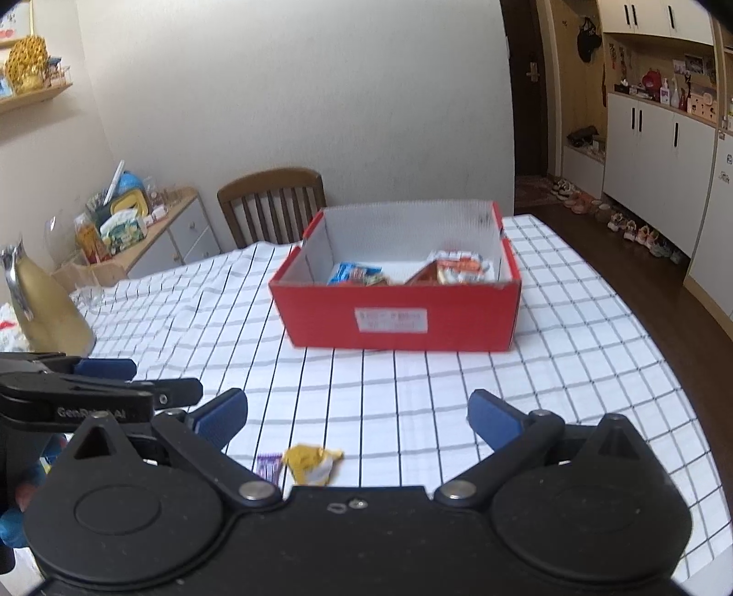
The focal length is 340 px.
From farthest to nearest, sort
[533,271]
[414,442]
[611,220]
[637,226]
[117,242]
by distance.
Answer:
[611,220] → [637,226] → [117,242] → [533,271] → [414,442]

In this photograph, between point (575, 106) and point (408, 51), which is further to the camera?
point (575, 106)

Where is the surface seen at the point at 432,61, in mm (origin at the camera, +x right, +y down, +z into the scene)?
(256, -874, 932)

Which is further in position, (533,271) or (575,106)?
(575,106)

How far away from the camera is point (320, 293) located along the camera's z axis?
1.198 ft

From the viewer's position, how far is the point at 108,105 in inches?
35.31

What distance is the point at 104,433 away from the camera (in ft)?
0.221

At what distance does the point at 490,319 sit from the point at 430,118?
1.024 metres

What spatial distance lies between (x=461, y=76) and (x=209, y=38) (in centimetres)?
91.2

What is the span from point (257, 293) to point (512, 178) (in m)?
1.147

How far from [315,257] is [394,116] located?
85.9 centimetres

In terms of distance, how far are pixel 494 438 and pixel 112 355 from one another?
64.4 centimetres

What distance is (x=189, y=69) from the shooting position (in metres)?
0.886

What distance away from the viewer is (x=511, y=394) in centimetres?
32.9

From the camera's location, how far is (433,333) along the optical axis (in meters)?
0.374

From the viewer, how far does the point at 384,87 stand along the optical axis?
39.26 inches

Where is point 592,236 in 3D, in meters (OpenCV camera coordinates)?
(1.567, -0.511, 1.861)

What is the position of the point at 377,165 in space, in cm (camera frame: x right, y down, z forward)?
(6.7, -54.7, 118.4)

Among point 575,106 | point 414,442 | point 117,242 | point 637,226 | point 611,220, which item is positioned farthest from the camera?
point 575,106

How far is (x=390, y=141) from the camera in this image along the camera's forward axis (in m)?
1.127

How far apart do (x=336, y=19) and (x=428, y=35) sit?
1.041 ft

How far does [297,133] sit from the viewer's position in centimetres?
109.2
